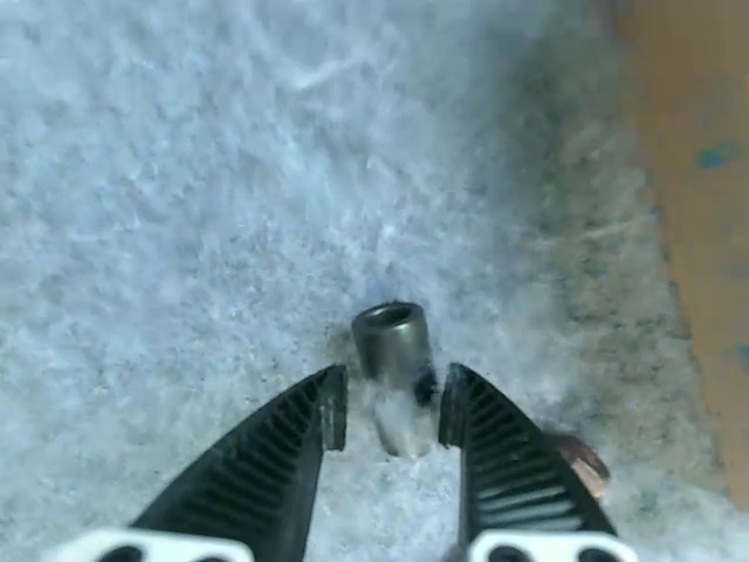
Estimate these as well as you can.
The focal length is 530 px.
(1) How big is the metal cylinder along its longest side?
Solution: 4.1 centimeters
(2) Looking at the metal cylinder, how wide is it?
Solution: 1.6 centimeters
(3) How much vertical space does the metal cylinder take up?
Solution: 1.6 centimeters
